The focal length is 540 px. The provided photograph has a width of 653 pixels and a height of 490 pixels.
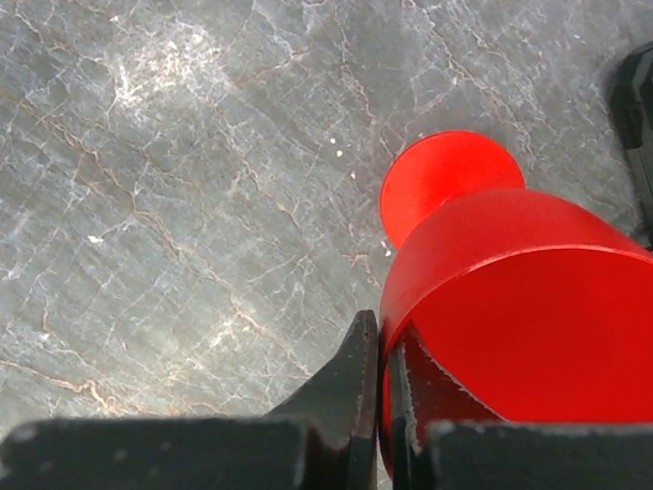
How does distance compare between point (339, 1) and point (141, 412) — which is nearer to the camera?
point (339, 1)

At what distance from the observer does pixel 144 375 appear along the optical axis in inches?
11.88

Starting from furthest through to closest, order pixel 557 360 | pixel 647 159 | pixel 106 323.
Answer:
pixel 106 323 > pixel 647 159 > pixel 557 360

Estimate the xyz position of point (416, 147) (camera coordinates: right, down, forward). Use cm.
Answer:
(4.5, -4.8, 26.4)

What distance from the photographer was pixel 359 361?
102 millimetres

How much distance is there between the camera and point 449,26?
0.273 m

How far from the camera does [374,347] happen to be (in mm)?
113

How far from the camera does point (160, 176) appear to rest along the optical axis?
0.281 m

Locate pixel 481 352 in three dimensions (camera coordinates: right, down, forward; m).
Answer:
(0.049, 0.034, 0.163)

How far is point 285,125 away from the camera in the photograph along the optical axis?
0.279 m

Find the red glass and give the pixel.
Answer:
(574, 321)

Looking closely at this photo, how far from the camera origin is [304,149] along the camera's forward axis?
0.925 feet

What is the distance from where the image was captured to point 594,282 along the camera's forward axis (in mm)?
146

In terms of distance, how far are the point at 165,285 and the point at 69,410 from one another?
0.286 ft

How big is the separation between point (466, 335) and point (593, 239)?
0.062 meters

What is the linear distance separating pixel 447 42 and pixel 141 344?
0.227 m

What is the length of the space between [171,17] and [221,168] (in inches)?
2.89

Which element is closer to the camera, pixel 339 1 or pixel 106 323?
pixel 339 1
